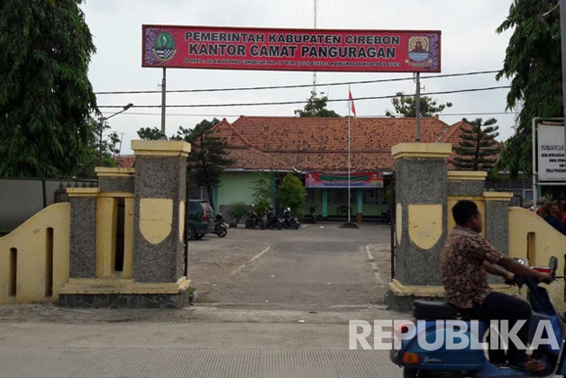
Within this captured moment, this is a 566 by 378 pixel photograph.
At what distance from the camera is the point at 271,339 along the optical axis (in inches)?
341

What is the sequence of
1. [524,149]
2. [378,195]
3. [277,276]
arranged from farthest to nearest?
[378,195] → [524,149] → [277,276]

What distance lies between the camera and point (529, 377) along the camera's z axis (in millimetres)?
5748

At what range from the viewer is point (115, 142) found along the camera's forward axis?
209 feet

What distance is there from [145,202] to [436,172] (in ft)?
14.5

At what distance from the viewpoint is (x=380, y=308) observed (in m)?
11.1

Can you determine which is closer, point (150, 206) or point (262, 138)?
point (150, 206)

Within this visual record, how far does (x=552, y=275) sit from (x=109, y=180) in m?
6.98

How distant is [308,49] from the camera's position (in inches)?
500

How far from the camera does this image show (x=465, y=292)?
5.76 metres

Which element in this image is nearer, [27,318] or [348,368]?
[348,368]

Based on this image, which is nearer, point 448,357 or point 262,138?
point 448,357

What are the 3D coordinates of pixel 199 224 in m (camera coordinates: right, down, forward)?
(-3.49, 1.49, 29.06)

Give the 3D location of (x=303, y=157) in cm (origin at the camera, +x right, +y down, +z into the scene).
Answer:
(135, -213, 4649)

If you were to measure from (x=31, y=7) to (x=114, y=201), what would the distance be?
909 cm

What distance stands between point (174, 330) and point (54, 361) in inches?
78.7

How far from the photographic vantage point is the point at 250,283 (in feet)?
49.0

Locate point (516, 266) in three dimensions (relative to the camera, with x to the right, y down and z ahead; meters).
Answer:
(1.92, 0.64, 5.69)

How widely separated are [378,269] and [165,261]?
8.72 m

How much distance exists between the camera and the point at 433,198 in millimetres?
10499

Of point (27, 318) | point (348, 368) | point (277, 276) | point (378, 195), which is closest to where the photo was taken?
point (348, 368)

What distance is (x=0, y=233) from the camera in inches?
484

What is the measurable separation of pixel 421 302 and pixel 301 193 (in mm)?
34874
